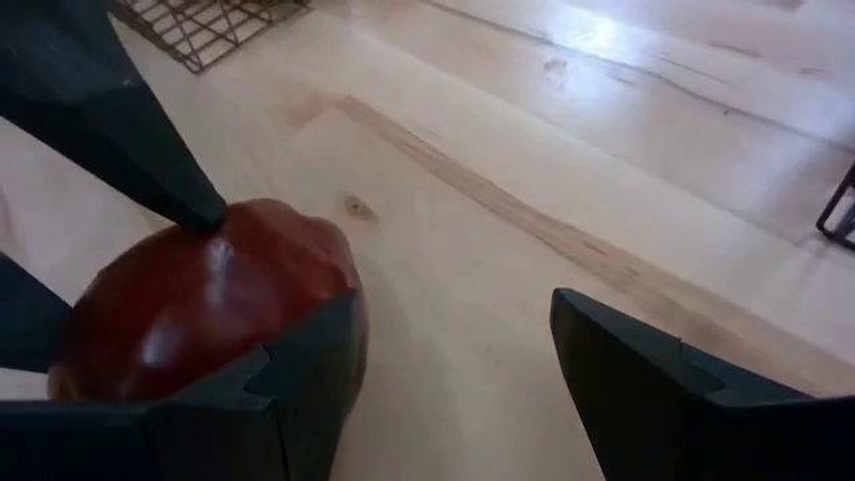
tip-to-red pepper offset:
Left by 63 mm / up by 8 mm / back by 7 mm
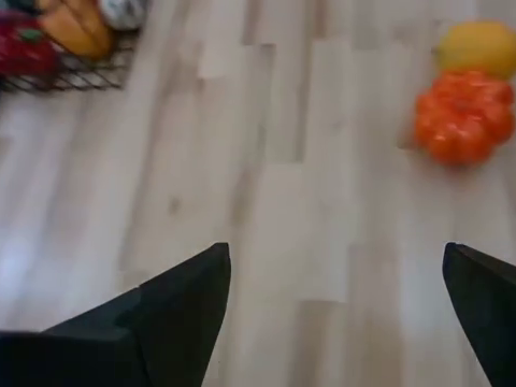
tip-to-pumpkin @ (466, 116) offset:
Right by 111 mm / up by 22 mm / forward by 174 mm
